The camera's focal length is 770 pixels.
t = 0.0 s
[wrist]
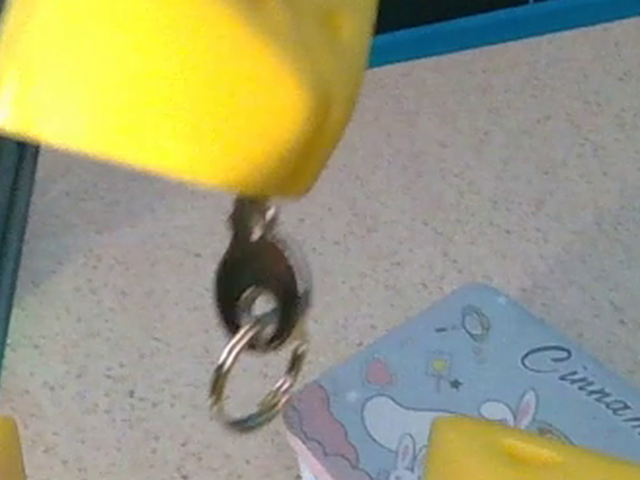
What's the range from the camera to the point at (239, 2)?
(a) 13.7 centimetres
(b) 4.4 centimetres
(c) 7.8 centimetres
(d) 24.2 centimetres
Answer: c
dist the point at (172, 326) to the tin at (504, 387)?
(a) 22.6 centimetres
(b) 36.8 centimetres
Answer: a
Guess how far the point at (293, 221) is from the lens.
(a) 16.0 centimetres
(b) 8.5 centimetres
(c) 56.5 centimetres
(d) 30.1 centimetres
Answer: c
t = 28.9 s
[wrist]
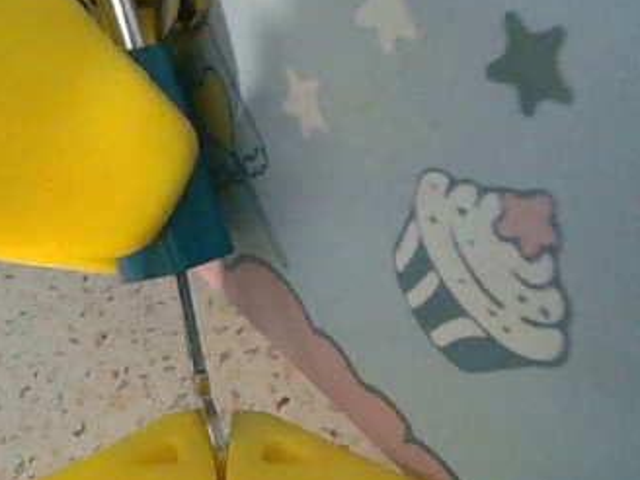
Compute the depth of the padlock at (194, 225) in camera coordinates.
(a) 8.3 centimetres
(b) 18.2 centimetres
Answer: a
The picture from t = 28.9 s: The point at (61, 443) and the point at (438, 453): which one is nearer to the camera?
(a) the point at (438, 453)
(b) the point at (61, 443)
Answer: a
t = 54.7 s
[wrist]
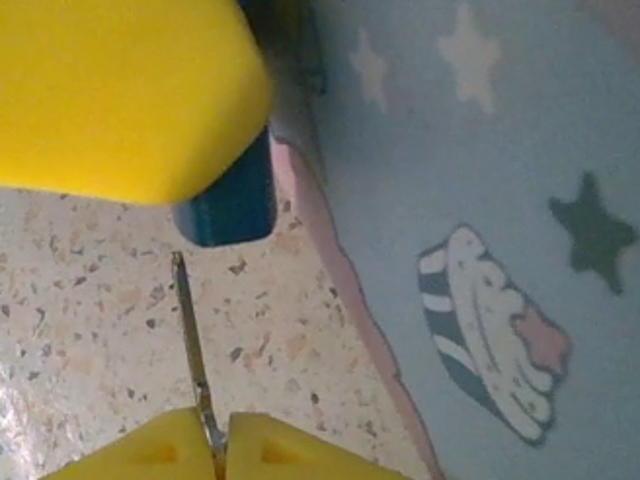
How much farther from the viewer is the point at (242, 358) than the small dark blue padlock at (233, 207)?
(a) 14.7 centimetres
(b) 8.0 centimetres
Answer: b
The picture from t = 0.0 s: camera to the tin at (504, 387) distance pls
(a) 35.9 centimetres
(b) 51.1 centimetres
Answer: a
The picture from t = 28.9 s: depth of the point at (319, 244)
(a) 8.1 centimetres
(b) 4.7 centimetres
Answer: a
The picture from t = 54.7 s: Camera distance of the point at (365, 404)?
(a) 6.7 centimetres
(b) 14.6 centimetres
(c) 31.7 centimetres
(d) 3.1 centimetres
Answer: b
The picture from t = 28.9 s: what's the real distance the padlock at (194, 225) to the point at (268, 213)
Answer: 0.9 centimetres.
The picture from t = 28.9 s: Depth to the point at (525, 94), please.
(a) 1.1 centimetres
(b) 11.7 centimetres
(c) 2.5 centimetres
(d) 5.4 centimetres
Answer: d
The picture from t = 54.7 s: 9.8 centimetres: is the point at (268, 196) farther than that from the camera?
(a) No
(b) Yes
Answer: a
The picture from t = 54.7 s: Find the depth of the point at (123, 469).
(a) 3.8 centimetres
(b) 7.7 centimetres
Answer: b
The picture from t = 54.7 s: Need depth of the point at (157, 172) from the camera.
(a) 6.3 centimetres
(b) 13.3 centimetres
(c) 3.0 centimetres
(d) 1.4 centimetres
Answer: a
